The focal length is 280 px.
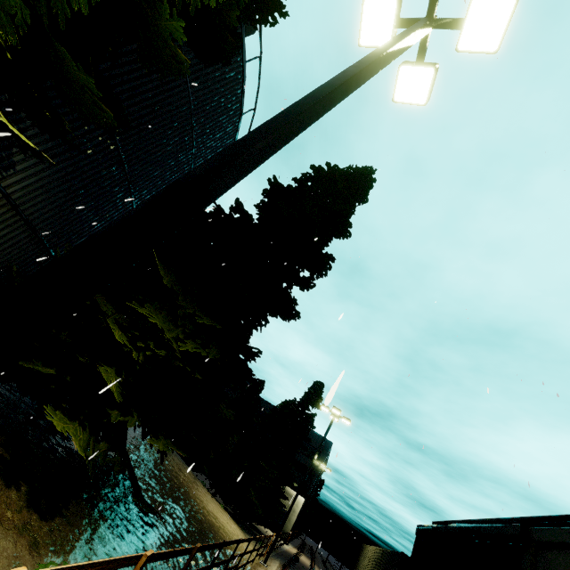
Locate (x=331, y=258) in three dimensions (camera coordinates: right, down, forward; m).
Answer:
(1.97, -1.11, 12.01)

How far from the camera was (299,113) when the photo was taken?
2436 mm

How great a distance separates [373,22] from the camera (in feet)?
17.4

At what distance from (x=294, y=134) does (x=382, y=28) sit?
476cm

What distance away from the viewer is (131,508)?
7953mm

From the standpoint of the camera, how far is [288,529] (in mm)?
37531

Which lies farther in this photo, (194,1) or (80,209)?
(80,209)

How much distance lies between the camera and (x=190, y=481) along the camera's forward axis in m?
18.7

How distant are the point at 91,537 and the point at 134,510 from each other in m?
2.68

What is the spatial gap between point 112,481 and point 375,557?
49.4ft

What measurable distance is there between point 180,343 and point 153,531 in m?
5.40

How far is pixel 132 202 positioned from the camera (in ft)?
34.1

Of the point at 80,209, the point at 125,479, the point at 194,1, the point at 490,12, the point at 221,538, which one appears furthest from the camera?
the point at 221,538

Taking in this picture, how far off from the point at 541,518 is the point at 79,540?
869cm

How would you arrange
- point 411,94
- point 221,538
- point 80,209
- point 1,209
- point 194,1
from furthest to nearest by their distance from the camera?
point 221,538
point 80,209
point 1,209
point 411,94
point 194,1

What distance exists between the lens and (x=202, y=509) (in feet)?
48.6

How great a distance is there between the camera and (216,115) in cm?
1136

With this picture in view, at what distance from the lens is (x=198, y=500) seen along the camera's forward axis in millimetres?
15711

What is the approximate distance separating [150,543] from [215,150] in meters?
13.8

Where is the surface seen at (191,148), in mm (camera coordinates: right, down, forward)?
(-3704, -5389, 11234)

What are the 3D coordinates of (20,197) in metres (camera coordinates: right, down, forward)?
(-6.46, -2.14, 6.95)

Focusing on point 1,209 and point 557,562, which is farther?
point 1,209
